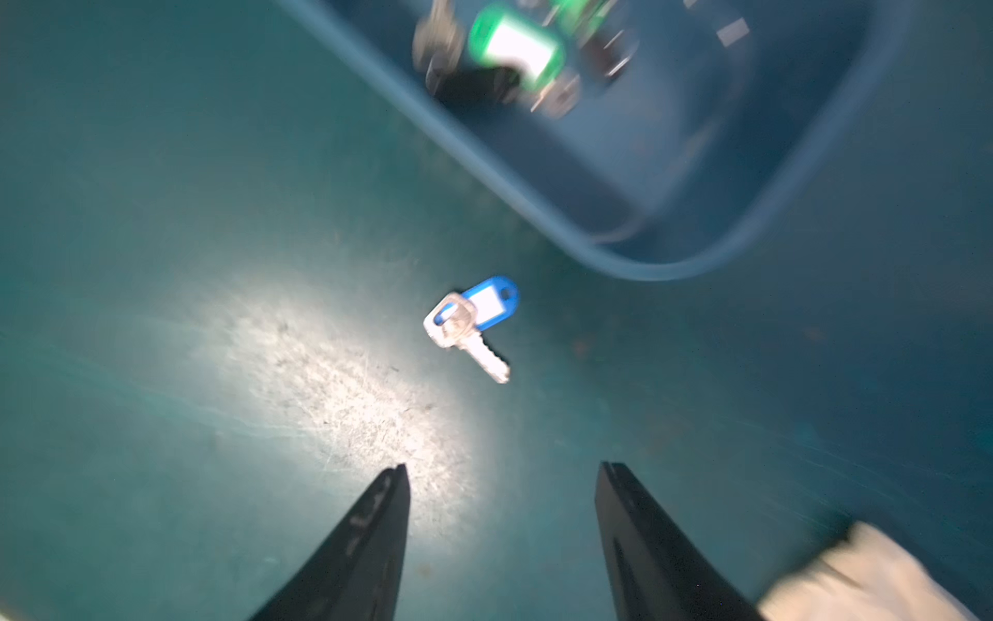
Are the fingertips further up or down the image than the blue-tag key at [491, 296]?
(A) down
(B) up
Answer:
A
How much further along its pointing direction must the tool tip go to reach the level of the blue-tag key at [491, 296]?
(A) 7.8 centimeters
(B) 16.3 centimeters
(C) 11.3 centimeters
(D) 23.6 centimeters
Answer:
C
